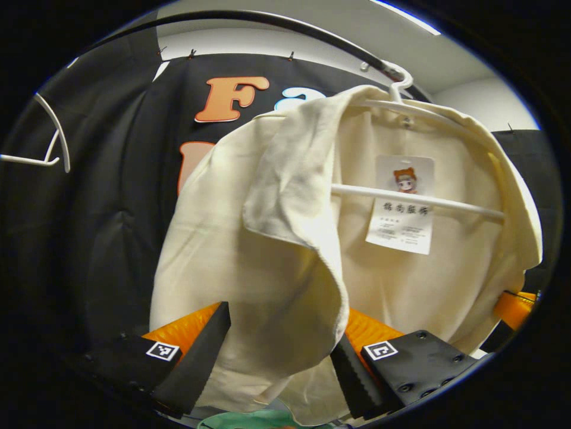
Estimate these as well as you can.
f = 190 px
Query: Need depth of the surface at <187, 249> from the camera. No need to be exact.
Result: around 15 cm
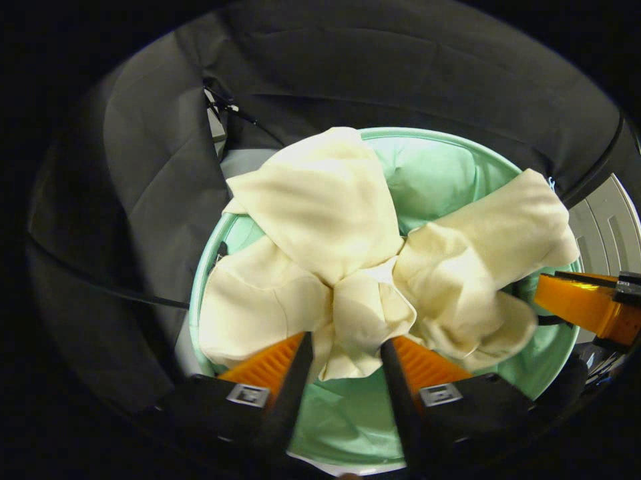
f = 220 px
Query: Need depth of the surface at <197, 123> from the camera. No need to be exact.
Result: around 48 cm
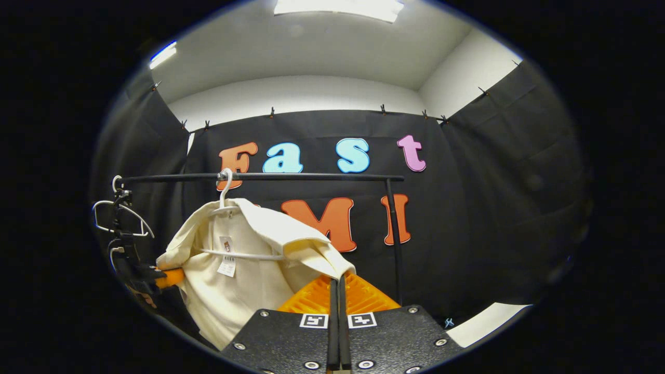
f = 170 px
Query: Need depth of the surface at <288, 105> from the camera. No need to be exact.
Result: around 196 cm
